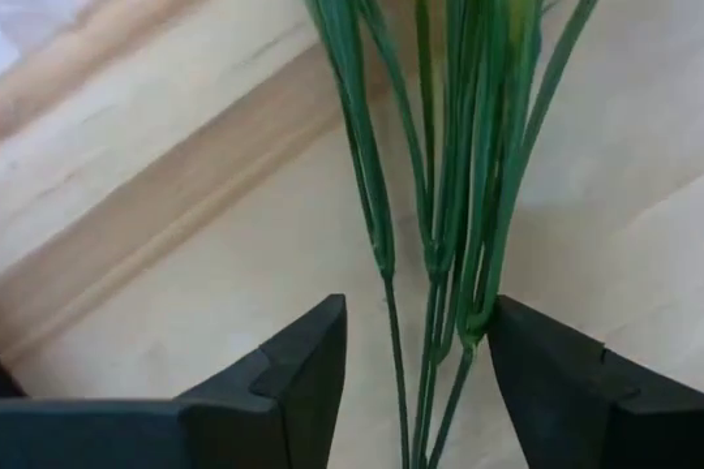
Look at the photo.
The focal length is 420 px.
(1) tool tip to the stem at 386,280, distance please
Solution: 1.7 centimetres
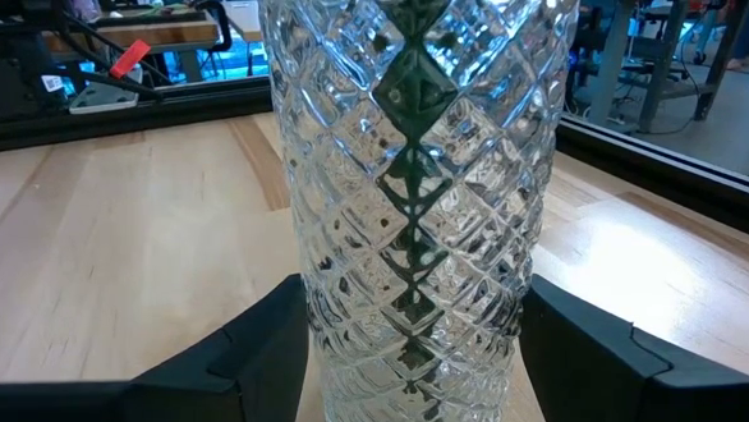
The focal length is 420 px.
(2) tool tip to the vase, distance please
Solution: 6.3 centimetres
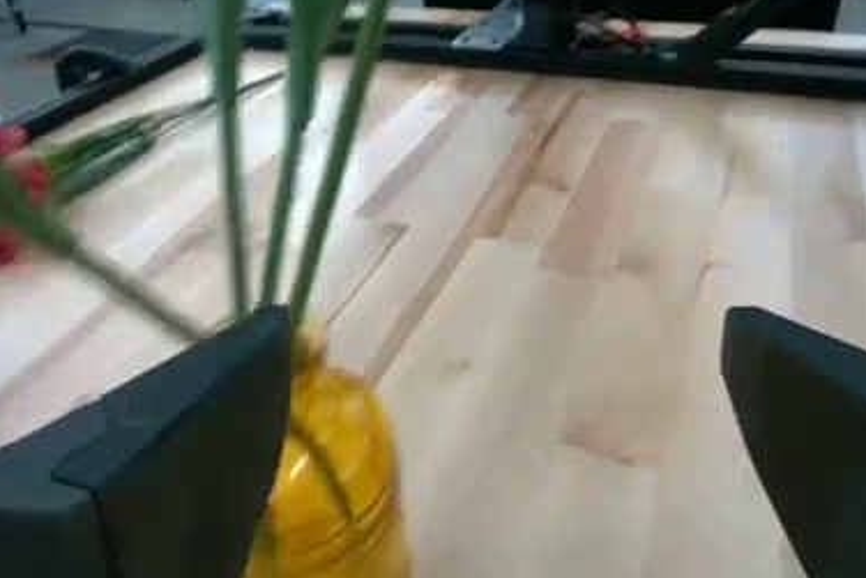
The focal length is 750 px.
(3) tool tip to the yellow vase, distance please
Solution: 11.1 centimetres
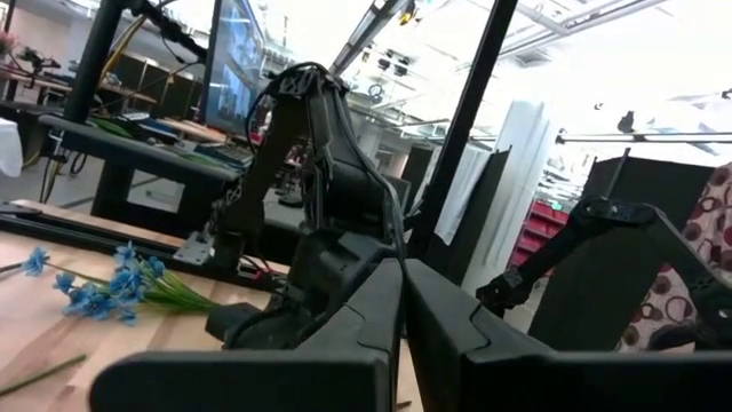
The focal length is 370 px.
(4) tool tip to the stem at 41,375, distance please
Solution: 42.0 centimetres
